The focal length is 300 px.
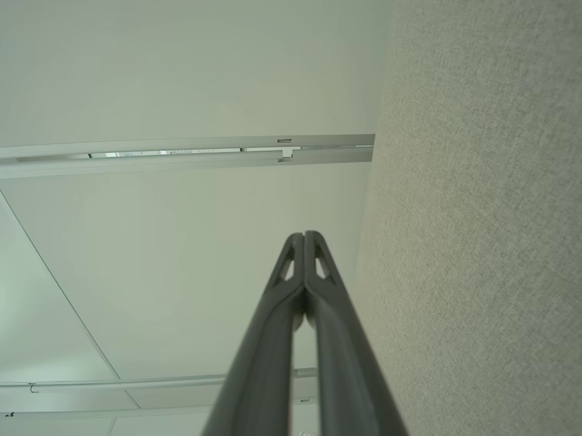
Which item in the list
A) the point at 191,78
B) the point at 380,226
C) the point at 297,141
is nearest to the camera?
the point at 380,226

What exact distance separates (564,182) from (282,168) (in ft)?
2.095

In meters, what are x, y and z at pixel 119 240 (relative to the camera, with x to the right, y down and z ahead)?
(-0.452, 0.060, 0.792)

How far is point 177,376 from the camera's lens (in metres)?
1.114

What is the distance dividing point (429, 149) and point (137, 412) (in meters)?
1.447

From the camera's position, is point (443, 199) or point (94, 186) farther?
point (94, 186)

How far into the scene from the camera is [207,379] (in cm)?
111.8

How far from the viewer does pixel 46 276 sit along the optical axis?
2.719ft

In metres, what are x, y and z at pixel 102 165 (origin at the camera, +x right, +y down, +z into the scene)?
(-0.435, -0.123, 0.690)

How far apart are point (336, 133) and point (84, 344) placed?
1.043 meters

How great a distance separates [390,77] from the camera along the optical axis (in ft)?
1.131

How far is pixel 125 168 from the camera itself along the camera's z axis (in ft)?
2.293

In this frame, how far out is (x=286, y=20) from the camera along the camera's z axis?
591 mm

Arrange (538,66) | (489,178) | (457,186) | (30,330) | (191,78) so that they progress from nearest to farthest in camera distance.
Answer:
(538,66) → (489,178) → (457,186) → (191,78) → (30,330)

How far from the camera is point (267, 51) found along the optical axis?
2.023ft

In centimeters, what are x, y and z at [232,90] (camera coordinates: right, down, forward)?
(-12.7, -27.7, 64.9)

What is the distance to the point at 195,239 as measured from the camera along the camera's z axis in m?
0.828

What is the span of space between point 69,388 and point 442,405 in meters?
1.370

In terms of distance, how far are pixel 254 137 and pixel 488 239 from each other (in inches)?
23.46

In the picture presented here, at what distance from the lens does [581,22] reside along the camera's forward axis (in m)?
0.119

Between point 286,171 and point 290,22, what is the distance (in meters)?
0.317

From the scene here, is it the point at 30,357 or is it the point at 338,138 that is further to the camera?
the point at 30,357

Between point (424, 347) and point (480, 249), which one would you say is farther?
point (424, 347)
